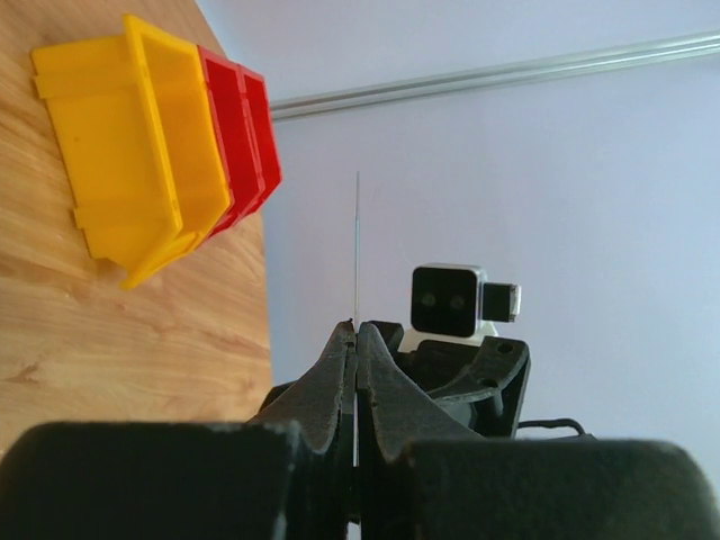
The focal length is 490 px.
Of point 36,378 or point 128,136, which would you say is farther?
point 128,136

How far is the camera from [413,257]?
2.766ft

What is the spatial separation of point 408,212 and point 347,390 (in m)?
0.790

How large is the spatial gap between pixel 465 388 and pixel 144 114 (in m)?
0.267

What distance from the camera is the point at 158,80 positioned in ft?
1.354

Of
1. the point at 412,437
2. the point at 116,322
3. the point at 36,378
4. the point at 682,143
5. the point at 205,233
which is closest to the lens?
the point at 412,437

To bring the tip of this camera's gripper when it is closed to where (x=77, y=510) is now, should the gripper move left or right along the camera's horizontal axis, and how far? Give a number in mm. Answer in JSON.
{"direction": "left", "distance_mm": 16}

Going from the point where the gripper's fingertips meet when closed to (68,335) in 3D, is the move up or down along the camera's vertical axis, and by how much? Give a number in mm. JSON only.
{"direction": "down", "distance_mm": 25}

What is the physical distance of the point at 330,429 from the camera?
0.072 metres

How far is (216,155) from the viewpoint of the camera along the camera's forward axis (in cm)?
43.6

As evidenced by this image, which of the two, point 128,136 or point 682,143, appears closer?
point 128,136

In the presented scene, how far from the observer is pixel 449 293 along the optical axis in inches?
11.48

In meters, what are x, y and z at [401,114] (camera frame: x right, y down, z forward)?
(0.077, -0.296, 0.925)

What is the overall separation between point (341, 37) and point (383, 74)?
0.129m

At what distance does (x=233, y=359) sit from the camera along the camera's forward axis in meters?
0.618

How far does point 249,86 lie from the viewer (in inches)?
23.89

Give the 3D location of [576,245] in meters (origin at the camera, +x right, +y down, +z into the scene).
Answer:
(0.361, -0.040, 0.810)

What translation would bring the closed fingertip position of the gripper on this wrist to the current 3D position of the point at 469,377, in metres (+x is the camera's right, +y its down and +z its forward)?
(0.051, 0.030, 0.071)

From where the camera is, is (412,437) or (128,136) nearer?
(412,437)

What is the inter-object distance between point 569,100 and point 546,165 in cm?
13.8

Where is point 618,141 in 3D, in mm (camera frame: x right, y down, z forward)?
(451, -225, 847)

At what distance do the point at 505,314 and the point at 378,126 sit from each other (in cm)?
70.6

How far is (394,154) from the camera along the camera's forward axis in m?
0.903

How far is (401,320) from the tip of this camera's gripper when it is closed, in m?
0.674

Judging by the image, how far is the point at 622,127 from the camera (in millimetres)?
852

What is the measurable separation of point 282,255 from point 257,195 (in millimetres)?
313

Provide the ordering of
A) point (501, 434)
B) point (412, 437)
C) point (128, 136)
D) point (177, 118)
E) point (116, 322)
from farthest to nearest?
1. point (177, 118)
2. point (116, 322)
3. point (128, 136)
4. point (501, 434)
5. point (412, 437)
